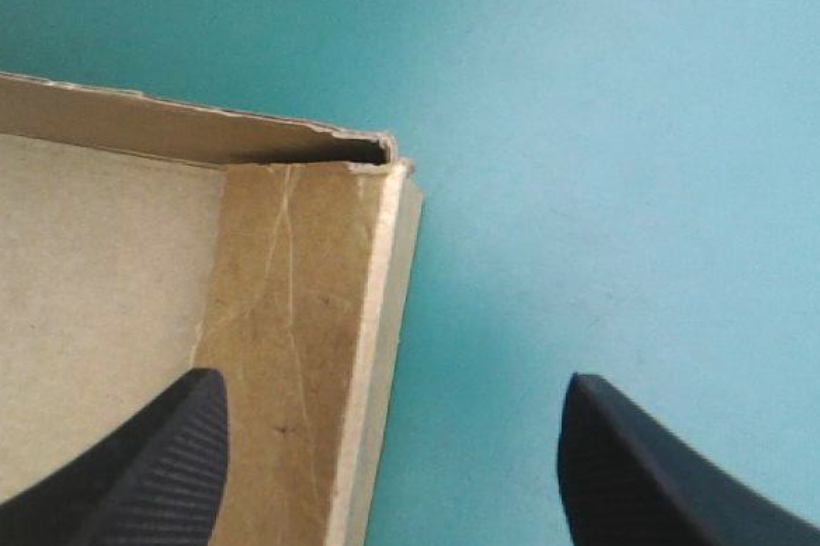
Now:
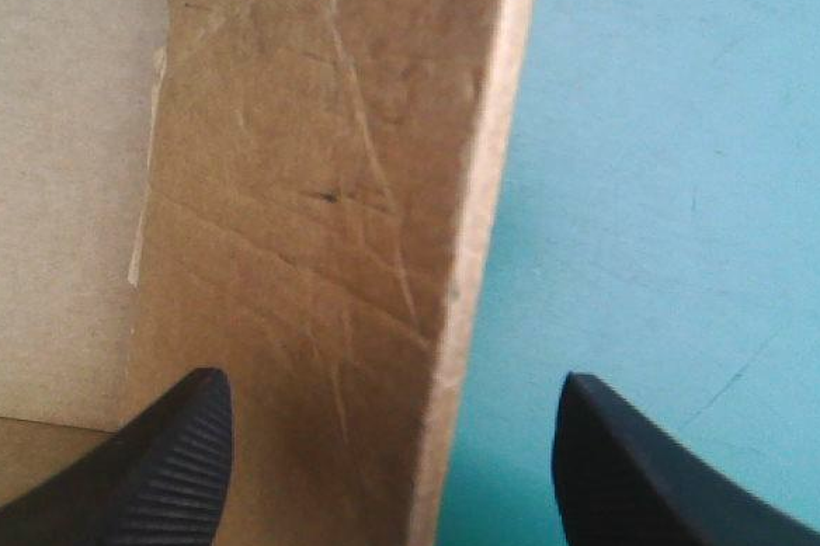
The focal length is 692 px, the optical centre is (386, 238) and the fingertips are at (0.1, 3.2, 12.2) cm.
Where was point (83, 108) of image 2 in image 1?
[153, 352]
